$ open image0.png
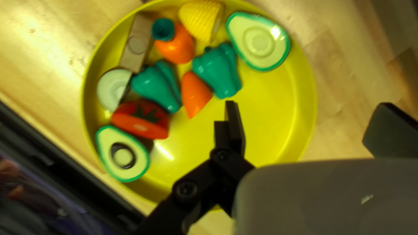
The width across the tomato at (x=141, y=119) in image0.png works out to 2.1 inches.
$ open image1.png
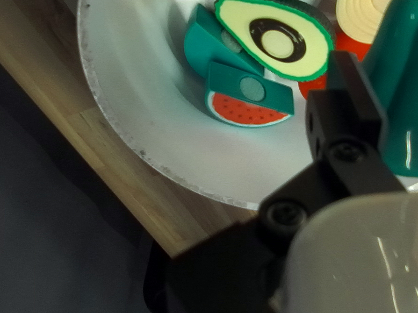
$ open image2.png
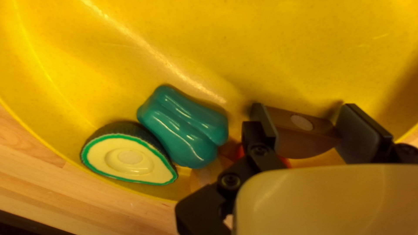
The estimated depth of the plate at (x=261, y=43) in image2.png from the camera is 5.1 inches.
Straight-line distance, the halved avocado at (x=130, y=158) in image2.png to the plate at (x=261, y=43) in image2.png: 4.2 inches.
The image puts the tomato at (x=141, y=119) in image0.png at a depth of 8.7 inches.
